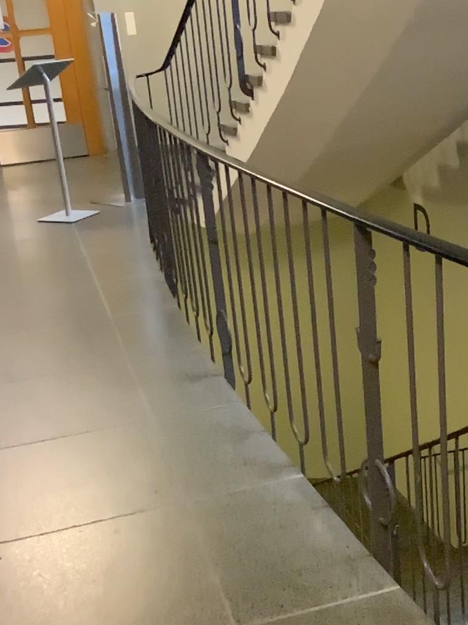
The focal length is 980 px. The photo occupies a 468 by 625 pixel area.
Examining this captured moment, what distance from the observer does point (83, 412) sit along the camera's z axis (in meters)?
3.68

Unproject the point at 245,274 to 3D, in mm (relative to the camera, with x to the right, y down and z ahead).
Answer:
(39, -125, 3259)

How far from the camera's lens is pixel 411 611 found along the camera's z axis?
2.28m

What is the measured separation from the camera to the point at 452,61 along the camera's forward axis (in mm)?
4853

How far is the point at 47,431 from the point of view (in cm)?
355

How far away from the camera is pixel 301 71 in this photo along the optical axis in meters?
4.99

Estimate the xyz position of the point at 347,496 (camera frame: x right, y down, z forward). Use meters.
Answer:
(0.33, 0.54, 2.82)

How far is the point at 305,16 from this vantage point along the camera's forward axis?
455 cm

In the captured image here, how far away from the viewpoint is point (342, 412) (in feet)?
8.75

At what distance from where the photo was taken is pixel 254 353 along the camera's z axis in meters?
3.29

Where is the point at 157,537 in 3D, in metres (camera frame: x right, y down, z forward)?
(-0.21, 0.63, 2.75)

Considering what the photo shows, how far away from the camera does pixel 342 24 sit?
4.54 metres
